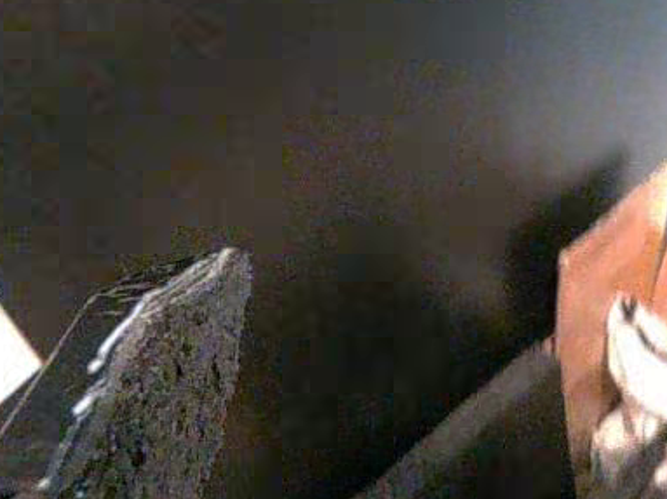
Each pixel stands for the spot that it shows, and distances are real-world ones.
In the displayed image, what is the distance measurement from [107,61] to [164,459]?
16.9cm

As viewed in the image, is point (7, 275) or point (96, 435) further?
point (7, 275)

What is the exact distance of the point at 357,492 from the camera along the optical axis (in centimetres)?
44.8

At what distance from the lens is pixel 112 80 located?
226 mm

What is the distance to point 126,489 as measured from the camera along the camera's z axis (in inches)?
2.85

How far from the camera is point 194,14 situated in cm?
23.3

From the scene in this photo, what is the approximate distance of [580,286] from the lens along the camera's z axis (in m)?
0.472

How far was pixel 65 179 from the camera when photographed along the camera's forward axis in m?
0.231

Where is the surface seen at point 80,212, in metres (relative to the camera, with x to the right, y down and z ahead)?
(-0.081, -0.012, 0.239)

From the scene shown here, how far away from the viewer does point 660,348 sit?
1.706 feet

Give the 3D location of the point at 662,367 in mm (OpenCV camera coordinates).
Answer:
(244, 88, 516)

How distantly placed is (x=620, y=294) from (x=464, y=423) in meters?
0.173

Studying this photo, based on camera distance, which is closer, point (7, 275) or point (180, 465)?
point (180, 465)

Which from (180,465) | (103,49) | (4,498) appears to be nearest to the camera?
(4,498)

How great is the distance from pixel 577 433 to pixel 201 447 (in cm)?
53.5

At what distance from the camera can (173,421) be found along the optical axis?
0.084 meters

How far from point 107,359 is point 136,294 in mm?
13

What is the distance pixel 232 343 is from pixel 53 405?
40mm

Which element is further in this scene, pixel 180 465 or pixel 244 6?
pixel 244 6

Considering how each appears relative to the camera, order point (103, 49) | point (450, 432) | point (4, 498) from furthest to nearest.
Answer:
1. point (450, 432)
2. point (103, 49)
3. point (4, 498)

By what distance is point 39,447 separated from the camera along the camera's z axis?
65mm

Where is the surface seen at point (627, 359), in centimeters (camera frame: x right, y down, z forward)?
(22.4, 8.3, 53.1)
